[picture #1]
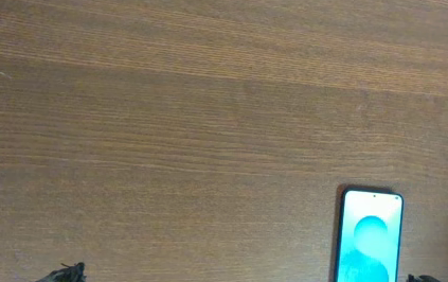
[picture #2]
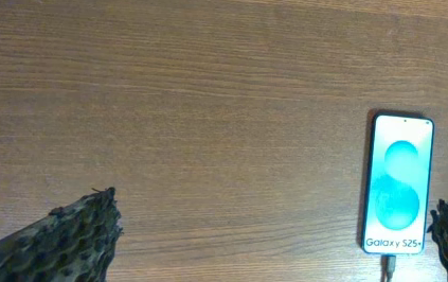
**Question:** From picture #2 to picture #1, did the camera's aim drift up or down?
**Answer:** up

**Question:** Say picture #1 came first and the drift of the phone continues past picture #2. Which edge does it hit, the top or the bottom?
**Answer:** the top

